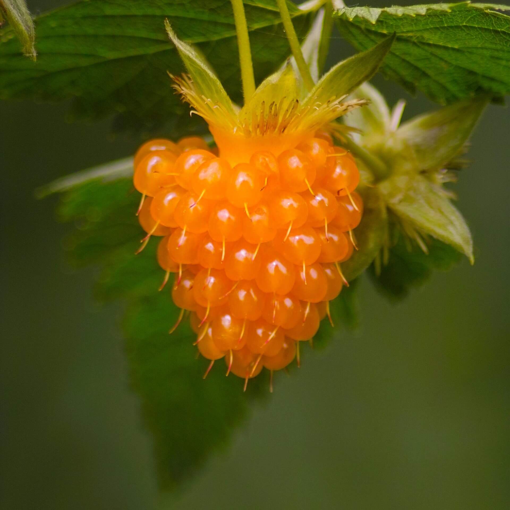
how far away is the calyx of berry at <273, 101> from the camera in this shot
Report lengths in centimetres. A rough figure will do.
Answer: 7 cm
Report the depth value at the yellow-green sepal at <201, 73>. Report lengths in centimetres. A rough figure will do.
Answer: 7 cm
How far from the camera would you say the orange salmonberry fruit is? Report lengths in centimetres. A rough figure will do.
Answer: 7 cm
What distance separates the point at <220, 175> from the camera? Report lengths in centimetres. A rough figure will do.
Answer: 7 cm
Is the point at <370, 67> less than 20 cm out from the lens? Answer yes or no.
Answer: Yes
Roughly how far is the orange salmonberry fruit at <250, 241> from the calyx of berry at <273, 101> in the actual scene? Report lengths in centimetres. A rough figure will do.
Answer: 1 cm
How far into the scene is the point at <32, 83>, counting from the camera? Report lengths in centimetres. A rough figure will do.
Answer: 9 cm
